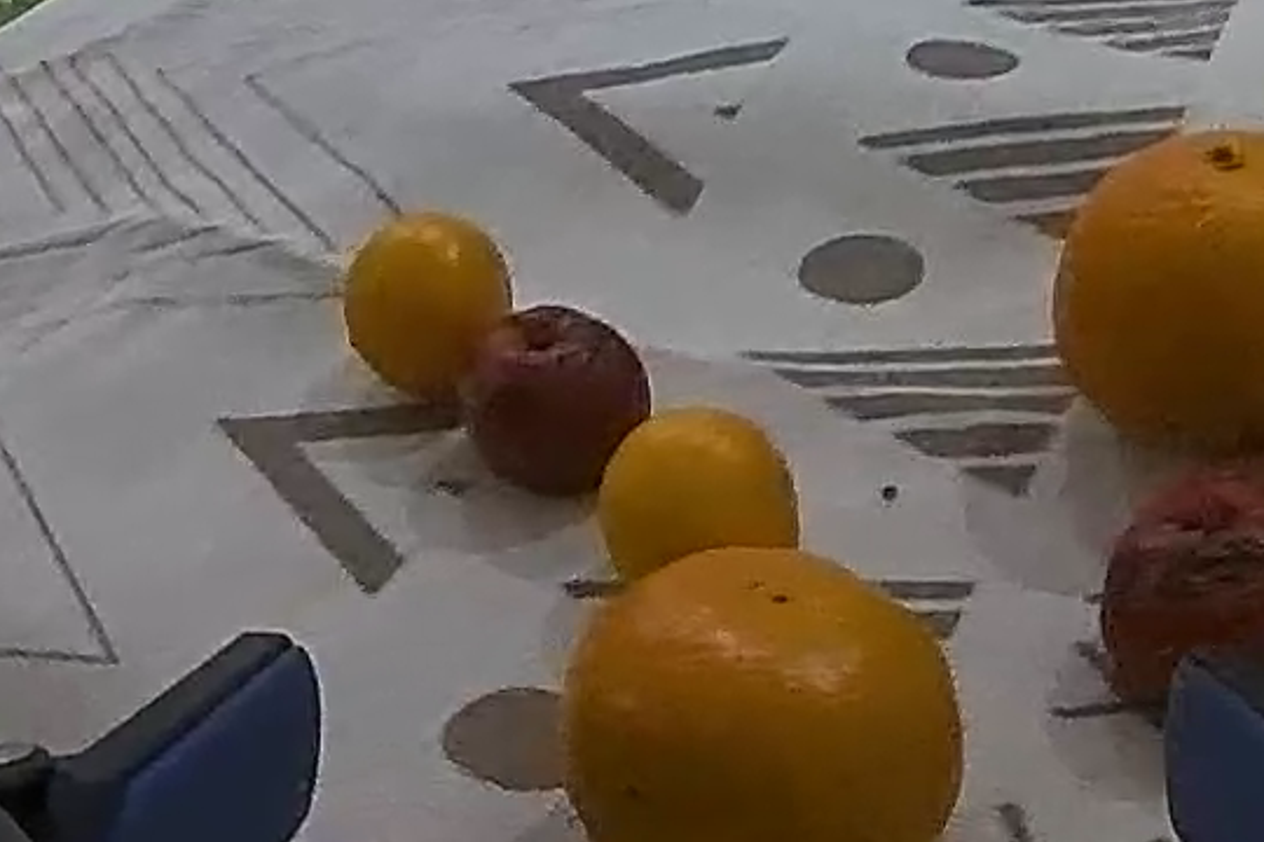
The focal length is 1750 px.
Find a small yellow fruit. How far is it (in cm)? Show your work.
Position in the image: (420, 291)
Edge pixels: (373, 368), (470, 222)
Span in the image = √((470 - 373)² + (368 - 222)²) = 175 px
Real span ≈ 2.5 cm
Distance from the camera = focal length · real span / span in the image = 1750 · 2.5 / 175 = 25.0 cm
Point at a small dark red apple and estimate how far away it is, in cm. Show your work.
Position in the image: (548, 396)
Edge pixels: (494, 474), (603, 324)
Span in the image = √((603 - 494)² + (474 - 324)²) = 185 px
Real span ≈ 2.4 cm
Distance from the camera = focal length · real span / span in the image = 1750 · 2.4 / 185 = 22.7 cm
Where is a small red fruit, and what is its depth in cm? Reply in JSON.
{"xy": [1213, 564], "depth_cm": 17.5}
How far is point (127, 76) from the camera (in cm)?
34.0
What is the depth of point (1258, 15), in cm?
28.7
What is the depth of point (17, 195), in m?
0.311
